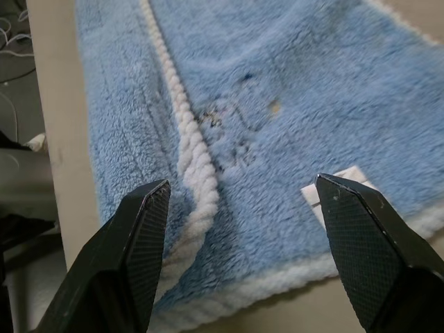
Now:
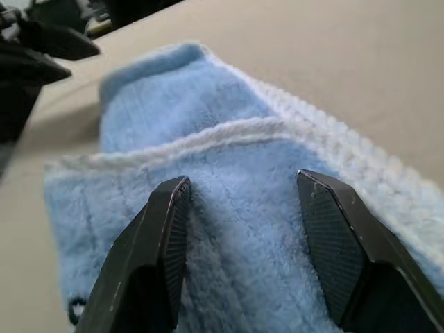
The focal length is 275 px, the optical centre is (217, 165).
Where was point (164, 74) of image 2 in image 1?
out of view
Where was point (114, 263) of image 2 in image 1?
on the gripper
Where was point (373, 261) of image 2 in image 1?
on the gripper
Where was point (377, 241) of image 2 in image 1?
on the gripper
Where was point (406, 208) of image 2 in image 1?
out of view
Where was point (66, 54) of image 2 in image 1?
out of view
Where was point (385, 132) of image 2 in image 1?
out of view
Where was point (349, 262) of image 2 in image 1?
on the gripper
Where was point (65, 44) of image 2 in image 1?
out of view
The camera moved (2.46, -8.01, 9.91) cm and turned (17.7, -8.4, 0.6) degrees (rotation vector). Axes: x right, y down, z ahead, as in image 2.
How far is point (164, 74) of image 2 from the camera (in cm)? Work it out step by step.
Match in image 1: out of view, so can't triangulate
Depth by eye ≈ 18.6 cm
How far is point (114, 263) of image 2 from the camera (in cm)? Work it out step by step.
Match in image 1: it moves with the camera, so can't triangulate
Depth by eye ≈ 6.2 cm
